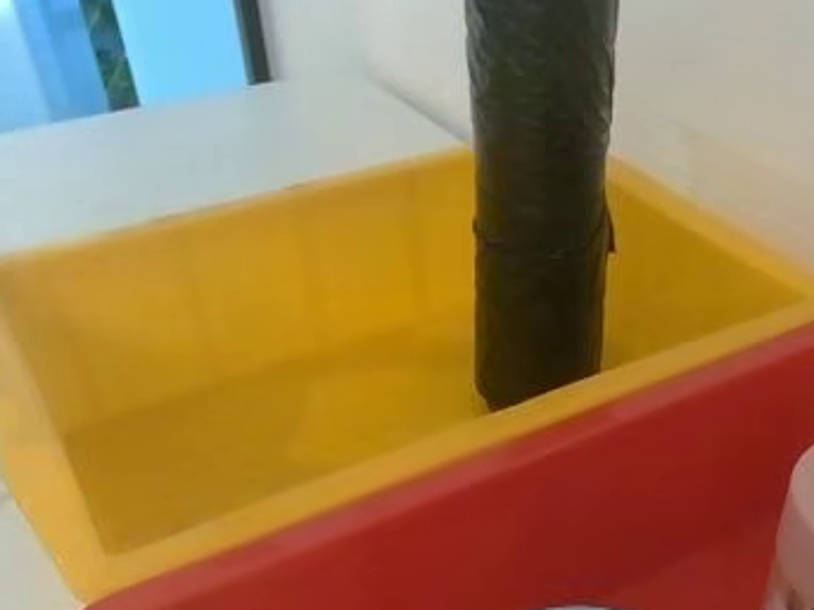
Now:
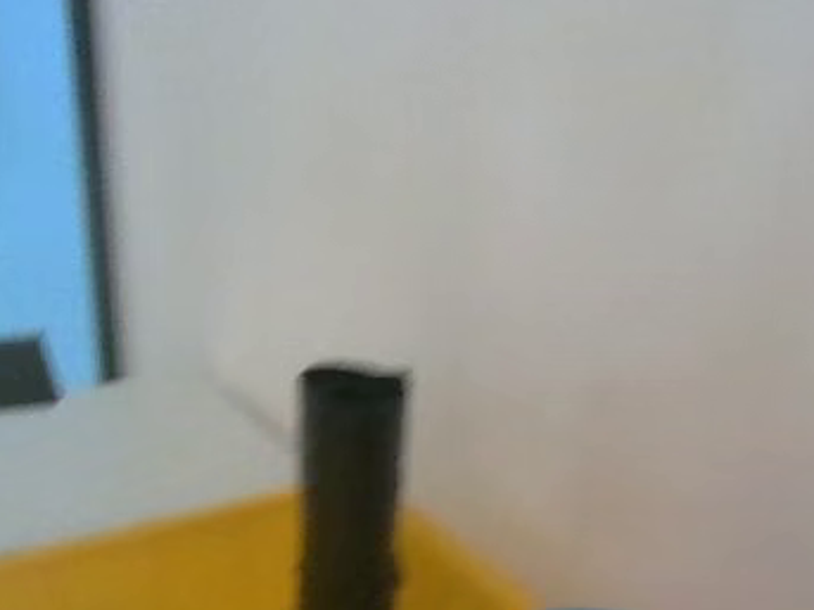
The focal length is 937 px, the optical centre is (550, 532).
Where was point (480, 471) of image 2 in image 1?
[706, 110]
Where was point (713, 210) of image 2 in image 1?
out of view
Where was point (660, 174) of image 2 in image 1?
out of view
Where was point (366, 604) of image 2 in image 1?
[568, 259]
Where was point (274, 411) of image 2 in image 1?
[441, 97]
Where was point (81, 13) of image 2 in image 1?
out of view
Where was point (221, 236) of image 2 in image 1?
out of view
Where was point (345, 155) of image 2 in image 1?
out of view
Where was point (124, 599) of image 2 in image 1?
[272, 287]
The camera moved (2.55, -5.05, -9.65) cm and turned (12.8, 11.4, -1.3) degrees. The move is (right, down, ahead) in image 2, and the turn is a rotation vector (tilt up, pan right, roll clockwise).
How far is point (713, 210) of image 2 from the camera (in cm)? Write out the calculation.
In image 1: out of view, so can't triangulate
Depth ≈ 36.3 cm
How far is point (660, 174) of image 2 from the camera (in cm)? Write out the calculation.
In image 1: out of view, so can't triangulate
Depth ≈ 37.7 cm
